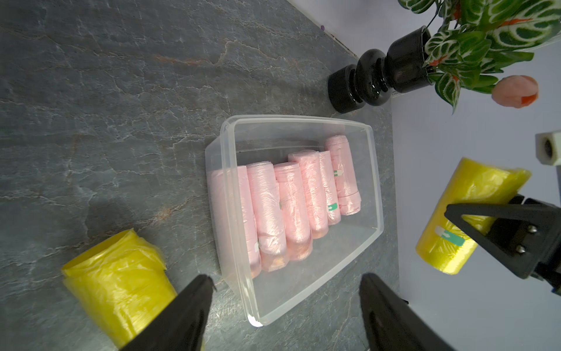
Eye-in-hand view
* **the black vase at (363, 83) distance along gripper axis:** 14.0 inches.
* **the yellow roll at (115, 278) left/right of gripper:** Left.
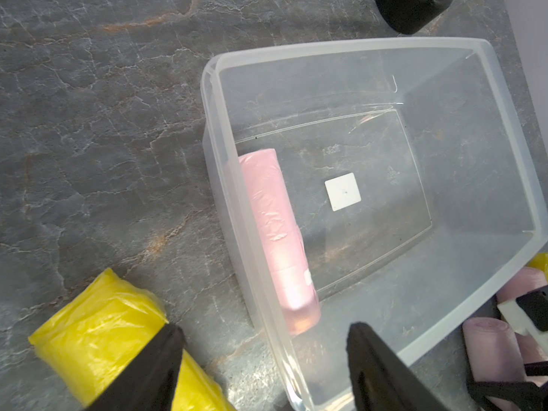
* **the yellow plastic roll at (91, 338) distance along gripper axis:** 1.0 inches.
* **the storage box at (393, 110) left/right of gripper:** Right.
